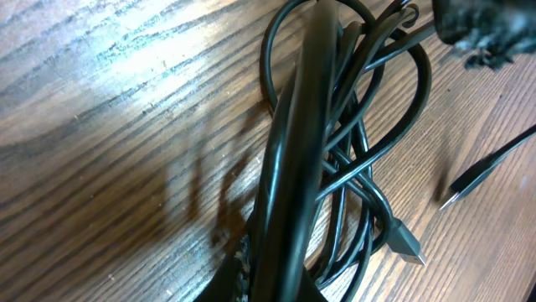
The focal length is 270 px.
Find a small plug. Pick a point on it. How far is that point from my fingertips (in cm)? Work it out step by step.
Where the fingertips would meet: pixel (265, 248), depth: about 9.5 cm
Small plug: pixel (403, 242), depth: about 16.2 cm
Forward = object depth - fingertip depth = 16.2 - 9.5 = 6.7 cm
Right of the fingertips: about 8.2 cm
Down from the fingertips: about 2.1 cm
Straight-line distance = sqrt(forward^2 + right^2 + down^2) = sqrt(6.7^2 + 8.2^2 + 2.1^2) = 10.8 cm
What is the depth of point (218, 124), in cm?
11.4
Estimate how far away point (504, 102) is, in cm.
22.4
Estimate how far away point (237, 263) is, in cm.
7.0
